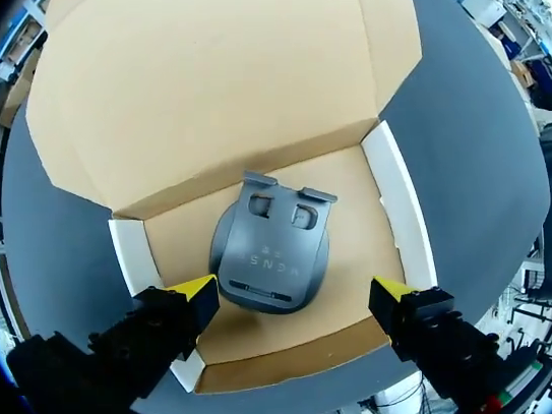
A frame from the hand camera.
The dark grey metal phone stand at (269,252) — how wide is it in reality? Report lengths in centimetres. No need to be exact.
About 8 centimeters across.
